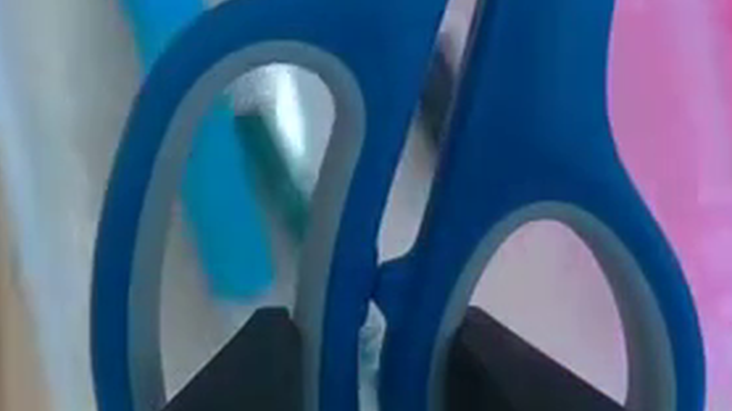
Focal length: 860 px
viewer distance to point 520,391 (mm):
82
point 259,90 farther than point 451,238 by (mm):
69
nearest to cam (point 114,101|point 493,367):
point 493,367
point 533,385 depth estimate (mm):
84
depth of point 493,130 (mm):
94
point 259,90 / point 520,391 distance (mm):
98
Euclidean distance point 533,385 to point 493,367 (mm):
5
